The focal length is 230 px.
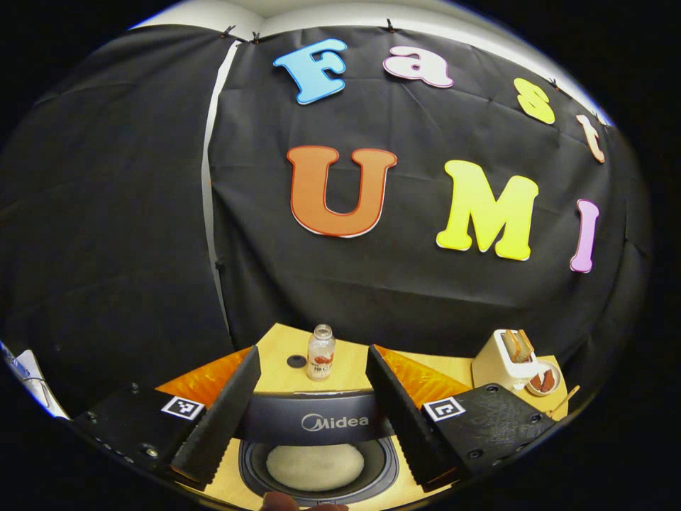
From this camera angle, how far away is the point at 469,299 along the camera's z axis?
61.6cm

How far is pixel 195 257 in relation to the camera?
687mm

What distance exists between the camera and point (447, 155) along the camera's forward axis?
0.55 meters

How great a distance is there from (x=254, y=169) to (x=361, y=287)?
0.56 meters

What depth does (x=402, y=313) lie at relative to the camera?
672mm

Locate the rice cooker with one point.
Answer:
(320, 465)

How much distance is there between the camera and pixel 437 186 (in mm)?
585

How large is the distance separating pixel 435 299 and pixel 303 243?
458mm

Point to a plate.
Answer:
[542, 380]

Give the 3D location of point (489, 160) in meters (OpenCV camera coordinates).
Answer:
(0.462, -0.325, 0.523)

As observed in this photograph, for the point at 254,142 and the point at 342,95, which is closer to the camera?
the point at 342,95

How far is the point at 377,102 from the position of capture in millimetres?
540

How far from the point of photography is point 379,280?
0.67 metres

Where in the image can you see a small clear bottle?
[320,353]

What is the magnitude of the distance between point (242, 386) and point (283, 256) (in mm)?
638

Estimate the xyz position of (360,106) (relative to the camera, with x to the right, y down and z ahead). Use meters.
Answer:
(0.073, -0.525, 0.557)

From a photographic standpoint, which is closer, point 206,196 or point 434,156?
point 434,156

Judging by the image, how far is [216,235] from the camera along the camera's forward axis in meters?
0.74

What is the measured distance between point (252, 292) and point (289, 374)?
0.41m

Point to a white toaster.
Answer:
[503,360]
